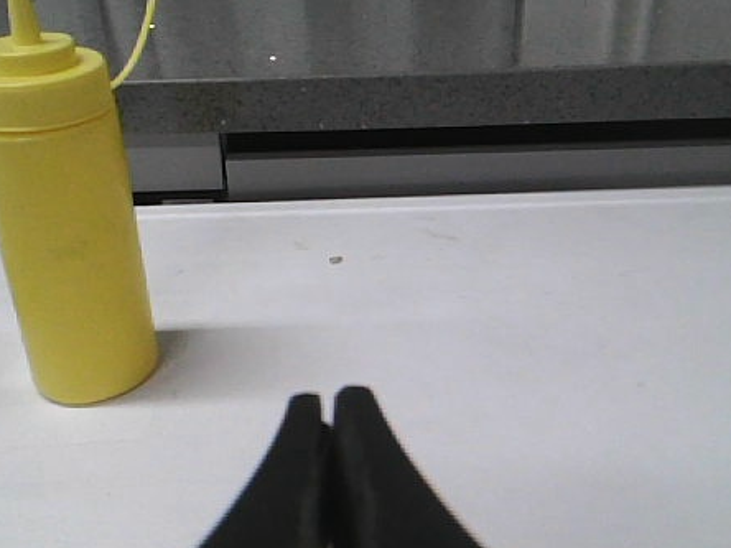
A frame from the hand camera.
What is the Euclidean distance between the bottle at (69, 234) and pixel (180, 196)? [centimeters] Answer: Approximately 26.5cm.
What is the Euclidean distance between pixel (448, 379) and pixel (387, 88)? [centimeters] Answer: Approximately 22.7cm.
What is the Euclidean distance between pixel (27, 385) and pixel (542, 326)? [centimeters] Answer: Approximately 27.6cm.
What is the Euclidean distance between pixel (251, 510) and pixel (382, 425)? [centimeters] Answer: Approximately 2.3cm.
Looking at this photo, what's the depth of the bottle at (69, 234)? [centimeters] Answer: Approximately 34.9cm.
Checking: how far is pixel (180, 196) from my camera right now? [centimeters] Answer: Approximately 61.1cm.
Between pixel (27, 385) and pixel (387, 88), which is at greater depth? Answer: Pixel (387, 88).
